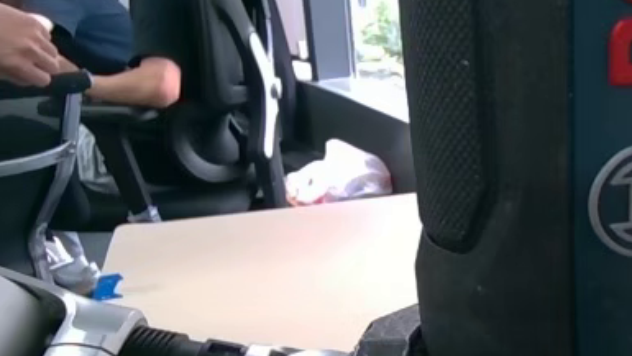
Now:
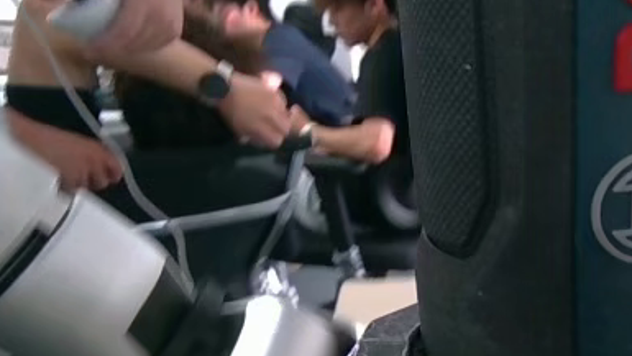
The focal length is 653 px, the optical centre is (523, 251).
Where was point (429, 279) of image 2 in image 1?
on the gripper
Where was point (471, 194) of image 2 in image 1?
on the gripper
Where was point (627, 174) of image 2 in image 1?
moved
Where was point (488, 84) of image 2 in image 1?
on the gripper
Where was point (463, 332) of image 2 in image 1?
on the gripper
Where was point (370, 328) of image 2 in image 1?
on the gripper
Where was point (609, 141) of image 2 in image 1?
on the gripper
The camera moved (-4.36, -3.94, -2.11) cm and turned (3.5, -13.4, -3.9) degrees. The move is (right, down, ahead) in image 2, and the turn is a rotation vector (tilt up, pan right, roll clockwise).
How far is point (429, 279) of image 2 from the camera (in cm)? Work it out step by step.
Match in image 1: it moves with the camera, so can't triangulate
Estimated depth ≈ 7.2 cm
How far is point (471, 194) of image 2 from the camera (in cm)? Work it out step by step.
Match in image 1: it moves with the camera, so can't triangulate
Estimated depth ≈ 6.3 cm
